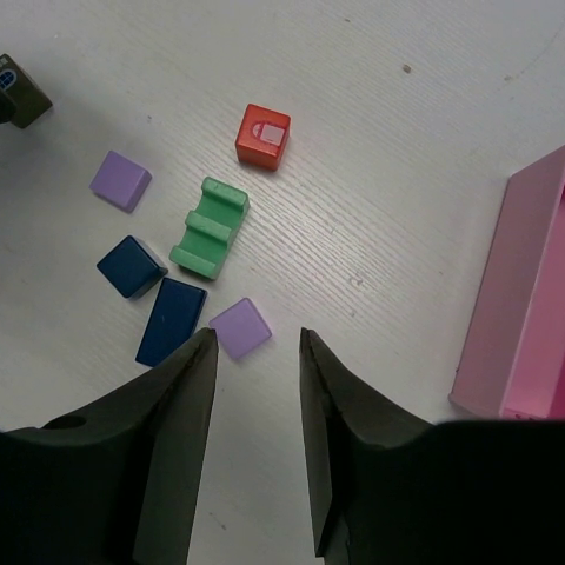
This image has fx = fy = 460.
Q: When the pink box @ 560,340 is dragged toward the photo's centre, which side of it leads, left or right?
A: left
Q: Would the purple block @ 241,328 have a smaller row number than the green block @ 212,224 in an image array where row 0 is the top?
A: no
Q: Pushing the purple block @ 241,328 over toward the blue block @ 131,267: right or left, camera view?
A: left
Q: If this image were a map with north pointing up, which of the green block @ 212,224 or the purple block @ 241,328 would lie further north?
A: the green block
